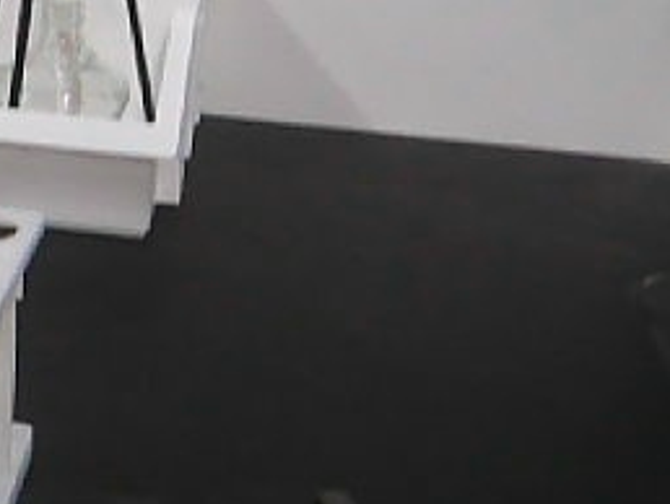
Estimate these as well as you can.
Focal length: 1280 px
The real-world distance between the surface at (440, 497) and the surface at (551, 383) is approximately 11.2 centimeters.
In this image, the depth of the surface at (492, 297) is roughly 63.3 centimeters.
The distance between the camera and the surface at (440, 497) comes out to 46.8 centimeters.
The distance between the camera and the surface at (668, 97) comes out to 84.2 centimeters.
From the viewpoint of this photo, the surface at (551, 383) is 56.1 centimeters away.
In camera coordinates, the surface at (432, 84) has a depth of 83.5 centimeters.
